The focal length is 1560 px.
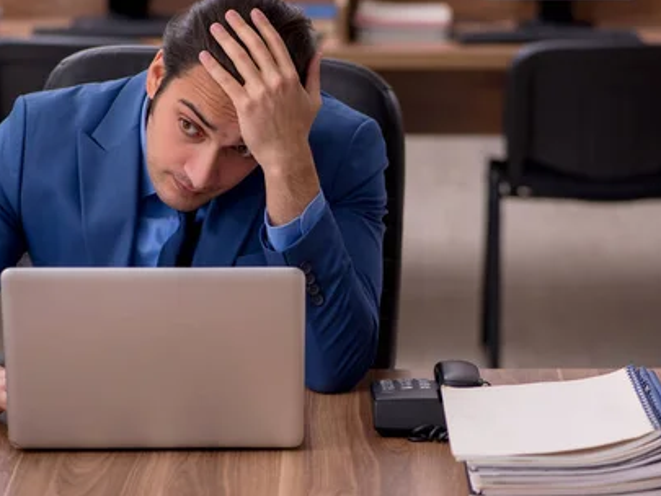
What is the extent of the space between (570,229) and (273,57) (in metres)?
3.30

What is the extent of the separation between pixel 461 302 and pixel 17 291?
283 cm

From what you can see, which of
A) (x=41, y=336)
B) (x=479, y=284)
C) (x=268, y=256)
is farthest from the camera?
(x=479, y=284)

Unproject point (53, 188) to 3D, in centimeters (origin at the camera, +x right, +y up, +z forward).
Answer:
(-33, 7, 188)

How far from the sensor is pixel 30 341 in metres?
1.43

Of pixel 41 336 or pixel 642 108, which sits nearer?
pixel 41 336

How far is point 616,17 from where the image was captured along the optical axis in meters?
4.11

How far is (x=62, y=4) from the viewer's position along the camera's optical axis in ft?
13.6

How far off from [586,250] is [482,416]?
3271mm

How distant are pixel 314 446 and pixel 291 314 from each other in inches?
6.7

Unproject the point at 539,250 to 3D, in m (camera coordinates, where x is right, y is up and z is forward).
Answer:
(0.62, -0.01, 4.67)

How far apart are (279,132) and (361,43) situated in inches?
84.4

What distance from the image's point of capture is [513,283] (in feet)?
14.2

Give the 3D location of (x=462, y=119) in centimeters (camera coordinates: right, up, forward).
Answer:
(35, 34, 416)

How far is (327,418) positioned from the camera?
63.4 inches

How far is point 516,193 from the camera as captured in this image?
3.47 m

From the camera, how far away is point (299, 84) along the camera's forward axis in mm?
1706

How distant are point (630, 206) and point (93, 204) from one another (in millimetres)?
3528

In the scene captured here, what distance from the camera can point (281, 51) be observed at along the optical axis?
5.55 feet

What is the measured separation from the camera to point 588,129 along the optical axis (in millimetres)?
3331

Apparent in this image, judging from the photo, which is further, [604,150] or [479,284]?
[479,284]

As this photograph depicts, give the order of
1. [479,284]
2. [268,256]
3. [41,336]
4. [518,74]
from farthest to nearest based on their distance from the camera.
[479,284] > [518,74] > [268,256] > [41,336]

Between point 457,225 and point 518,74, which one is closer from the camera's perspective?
point 518,74
